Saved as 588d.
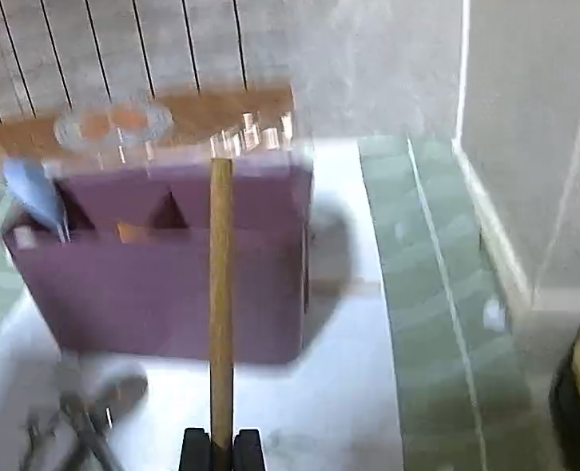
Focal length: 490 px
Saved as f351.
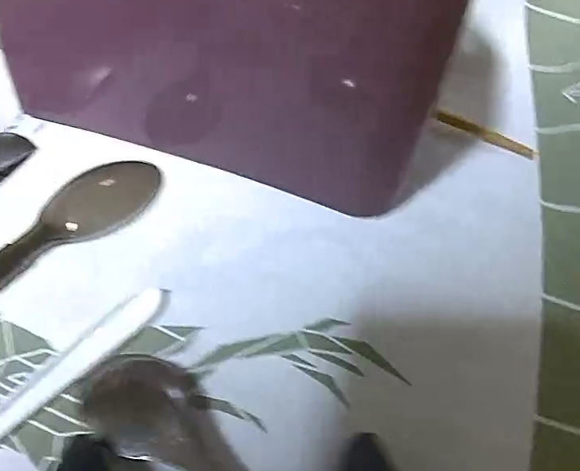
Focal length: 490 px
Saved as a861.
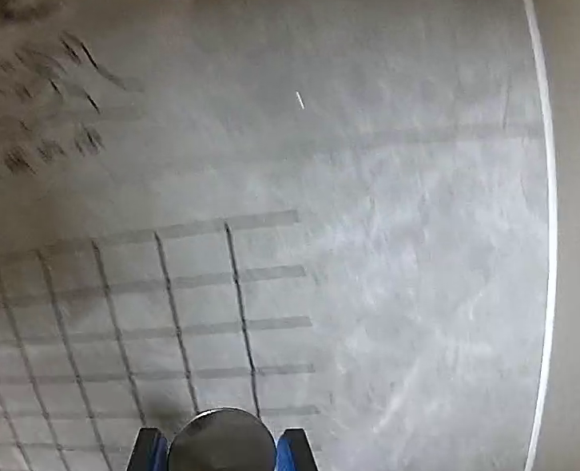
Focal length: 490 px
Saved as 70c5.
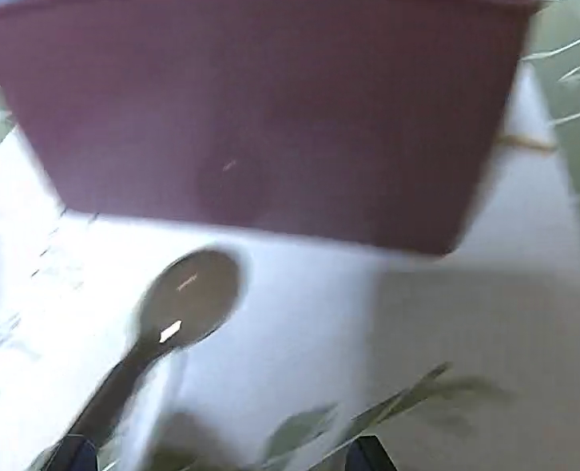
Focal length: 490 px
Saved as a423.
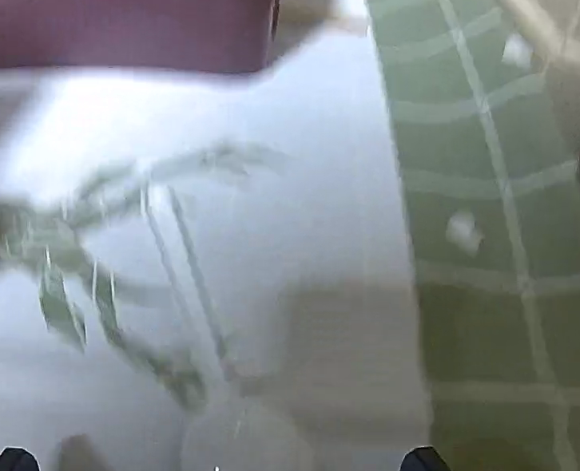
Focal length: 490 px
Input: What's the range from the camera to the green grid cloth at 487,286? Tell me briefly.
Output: It's 7.1 inches away.
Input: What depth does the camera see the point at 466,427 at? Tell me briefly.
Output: The camera is 5.5 inches from the point at 466,427.
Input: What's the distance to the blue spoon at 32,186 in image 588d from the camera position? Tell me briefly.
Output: Approximately 11.5 inches.
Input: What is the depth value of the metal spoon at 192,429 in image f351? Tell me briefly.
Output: That's 4.7 inches.
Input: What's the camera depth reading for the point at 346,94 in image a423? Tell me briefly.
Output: It's about 9.6 inches away.
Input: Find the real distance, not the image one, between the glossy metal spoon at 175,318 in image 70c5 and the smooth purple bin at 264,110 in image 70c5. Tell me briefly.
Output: ~3.1 inches
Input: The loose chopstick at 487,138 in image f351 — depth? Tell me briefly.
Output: Somewhere near 8.4 inches.
